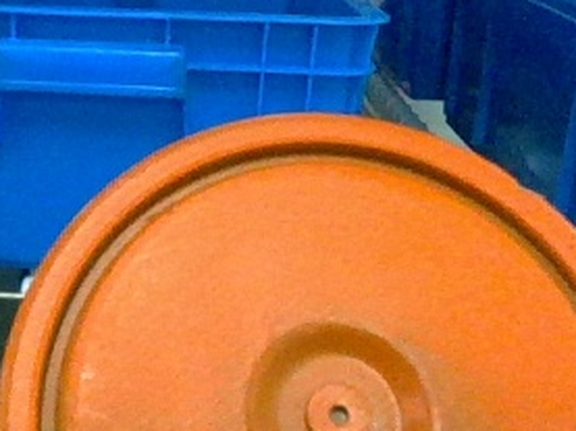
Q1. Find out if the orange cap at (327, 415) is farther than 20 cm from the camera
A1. No

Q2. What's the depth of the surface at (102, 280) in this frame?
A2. ~6.5 cm

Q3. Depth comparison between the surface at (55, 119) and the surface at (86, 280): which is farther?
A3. The surface at (55, 119)

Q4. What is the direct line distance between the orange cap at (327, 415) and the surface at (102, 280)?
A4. ~2.0 cm

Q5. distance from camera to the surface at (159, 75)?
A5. ~44.4 cm

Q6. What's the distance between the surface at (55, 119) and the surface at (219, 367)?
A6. ~42.0 cm

